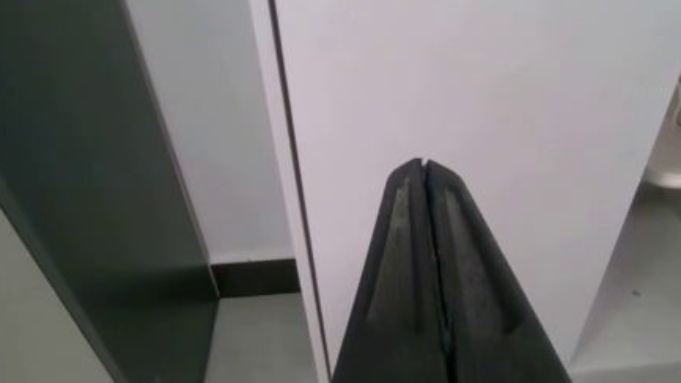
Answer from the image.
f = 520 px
what depth is the point near <493, 83> at Answer: 11.2 in
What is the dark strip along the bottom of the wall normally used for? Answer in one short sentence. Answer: It protects the bottom of the wall from scuffs and covers the joint with the floor.
As seen in the photo, which lies farther from the camera: the point at <667, 360> or the point at <335, 138>? Answer: the point at <667, 360>
Determine whether the point at <672, 126> is positioned at a distance of less than 9 in from the camera. Reply YES or NO. Answer: NO
Need depth of the point at <472, 123> from the camera. Answer: 11.8 in
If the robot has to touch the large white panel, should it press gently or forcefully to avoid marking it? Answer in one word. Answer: Gently
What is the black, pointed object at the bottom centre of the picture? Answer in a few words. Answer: Closed gripper fingers
